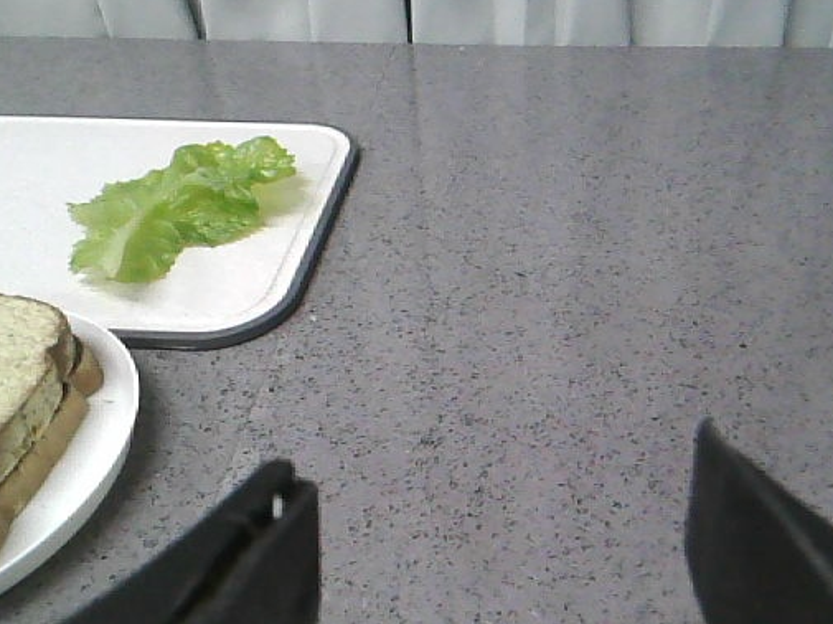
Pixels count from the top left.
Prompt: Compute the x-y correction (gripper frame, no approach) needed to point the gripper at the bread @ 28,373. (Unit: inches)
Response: Left: 7.6 inches; down: 3.2 inches.

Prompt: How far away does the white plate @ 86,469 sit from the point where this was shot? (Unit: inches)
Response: 13.5 inches.

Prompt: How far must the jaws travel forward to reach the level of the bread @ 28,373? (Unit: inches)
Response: 8.1 inches.

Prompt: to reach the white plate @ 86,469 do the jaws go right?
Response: No.

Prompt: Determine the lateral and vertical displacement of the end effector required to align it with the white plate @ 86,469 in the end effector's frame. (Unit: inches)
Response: Left: 6.7 inches; down: 4.7 inches.

